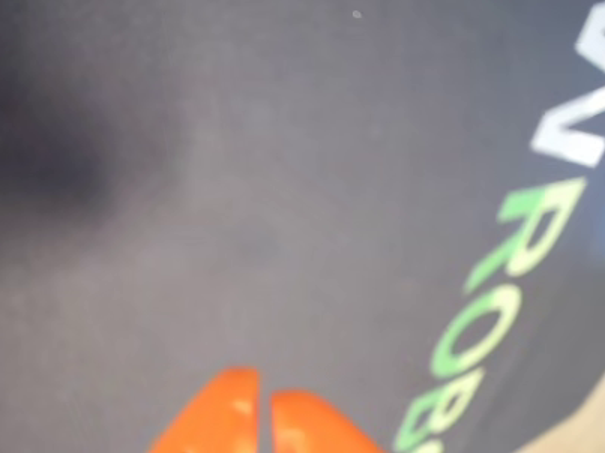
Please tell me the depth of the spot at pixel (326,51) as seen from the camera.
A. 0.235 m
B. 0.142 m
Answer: B
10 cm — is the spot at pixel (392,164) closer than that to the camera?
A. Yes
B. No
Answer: B
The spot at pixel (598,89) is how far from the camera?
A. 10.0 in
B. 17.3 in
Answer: A
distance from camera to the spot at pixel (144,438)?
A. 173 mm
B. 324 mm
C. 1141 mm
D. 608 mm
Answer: A
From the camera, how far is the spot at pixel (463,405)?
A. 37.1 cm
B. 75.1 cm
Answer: A
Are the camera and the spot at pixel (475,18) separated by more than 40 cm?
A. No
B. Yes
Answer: A
